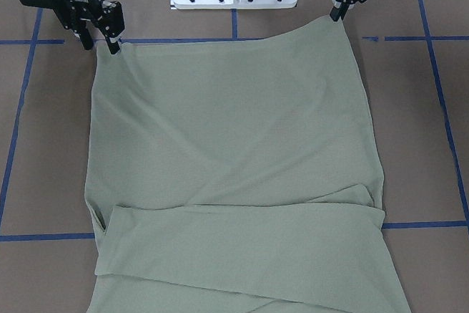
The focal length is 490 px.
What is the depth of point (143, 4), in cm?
102.3
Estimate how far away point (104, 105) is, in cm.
91.6
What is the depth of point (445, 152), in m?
0.916
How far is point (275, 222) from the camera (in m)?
0.823
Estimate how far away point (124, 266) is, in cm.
77.1
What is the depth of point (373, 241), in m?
0.801
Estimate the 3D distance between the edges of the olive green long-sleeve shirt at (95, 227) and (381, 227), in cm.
47.0
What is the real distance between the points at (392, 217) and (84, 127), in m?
0.576
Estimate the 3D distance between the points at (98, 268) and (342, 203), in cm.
41.0
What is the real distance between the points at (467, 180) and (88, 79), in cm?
72.8
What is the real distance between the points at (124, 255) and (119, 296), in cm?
6.4
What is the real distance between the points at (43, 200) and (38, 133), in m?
0.128
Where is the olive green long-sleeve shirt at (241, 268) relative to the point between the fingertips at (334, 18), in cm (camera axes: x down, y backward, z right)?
43.3, 9.7, -16.4
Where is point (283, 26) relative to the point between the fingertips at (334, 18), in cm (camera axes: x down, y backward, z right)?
-1.9, -11.9, -9.1
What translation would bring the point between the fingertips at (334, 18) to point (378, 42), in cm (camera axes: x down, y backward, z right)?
1.4, -11.6, 10.4
